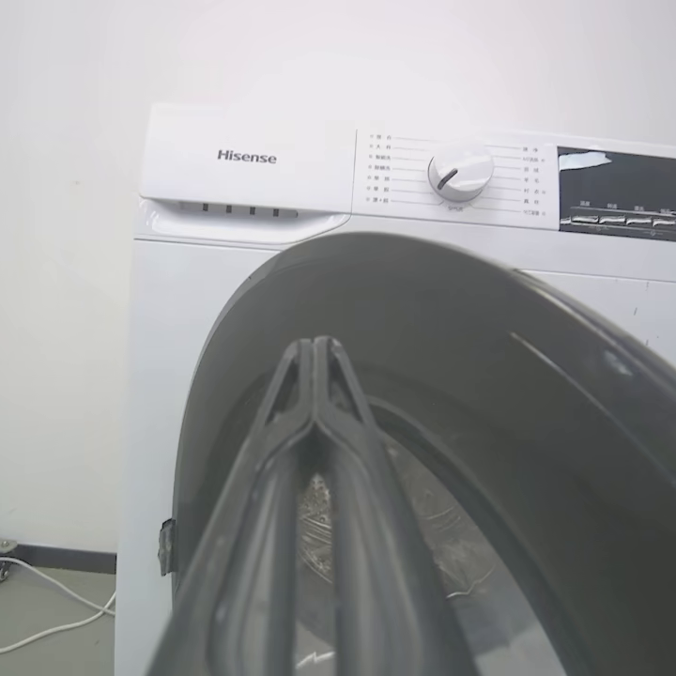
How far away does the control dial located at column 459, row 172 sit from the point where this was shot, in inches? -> 16.2 inches.
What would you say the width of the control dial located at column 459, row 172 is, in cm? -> 5.7 centimetres.
